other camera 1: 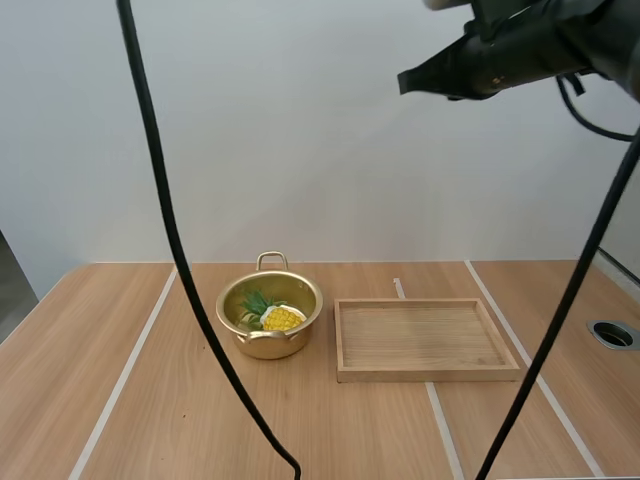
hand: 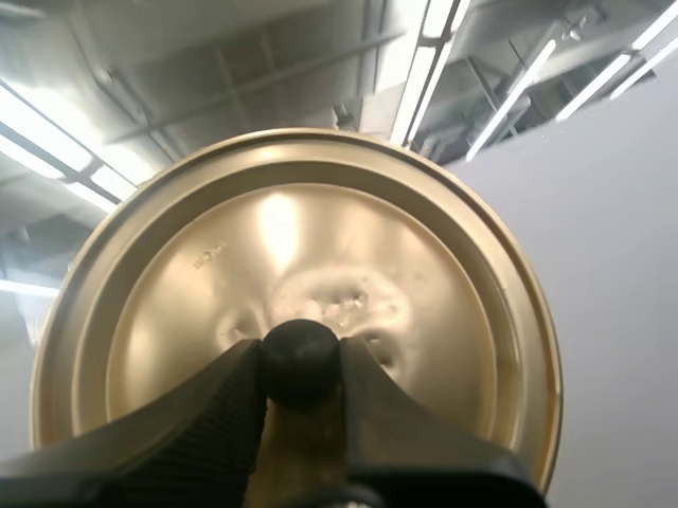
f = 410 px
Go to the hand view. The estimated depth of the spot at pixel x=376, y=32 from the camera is 1.9 m.
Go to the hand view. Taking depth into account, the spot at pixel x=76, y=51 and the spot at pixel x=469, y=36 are 1.8 m apart.
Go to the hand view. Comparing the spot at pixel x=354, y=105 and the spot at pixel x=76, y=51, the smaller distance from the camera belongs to the spot at pixel x=76, y=51.
